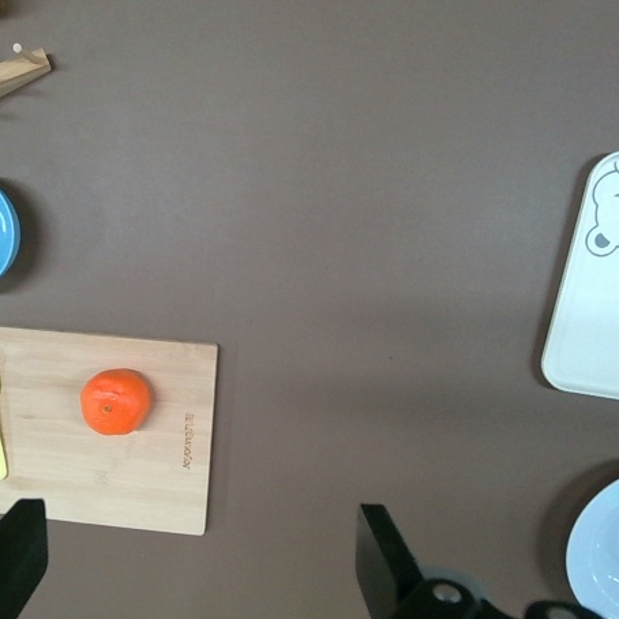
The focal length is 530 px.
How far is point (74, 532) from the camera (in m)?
0.672
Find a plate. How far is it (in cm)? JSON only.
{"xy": [618, 544], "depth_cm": 62.4}
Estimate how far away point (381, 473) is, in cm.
63.6
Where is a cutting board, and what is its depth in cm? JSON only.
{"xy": [142, 480], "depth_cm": 64.4}
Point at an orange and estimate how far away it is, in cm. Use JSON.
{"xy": [115, 398], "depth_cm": 56.9}
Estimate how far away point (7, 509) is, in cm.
66.1
